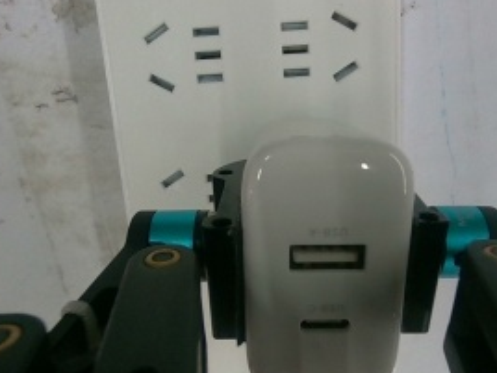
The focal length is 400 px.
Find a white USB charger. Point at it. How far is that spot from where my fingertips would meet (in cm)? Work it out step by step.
Where the fingertips would meet: at (307, 238), depth ~ 11.2 cm
White USB charger: at (321, 271), depth ~ 8.4 cm
Ahead = object depth - fingertip depth = 8.4 - 11.2 = -2.8 cm
Right of the fingertips ~ 0.1 cm
Down from the fingertips ~ 0.5 cm
Straight-line distance = sqrt(ahead**2 + right**2 + down**2) = sqrt((-2.8)**2 + 0.1**2 + 0.5**2) = 2.8 cm
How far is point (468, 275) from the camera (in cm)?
7.6
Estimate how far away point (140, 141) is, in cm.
12.2
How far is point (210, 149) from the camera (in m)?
0.123
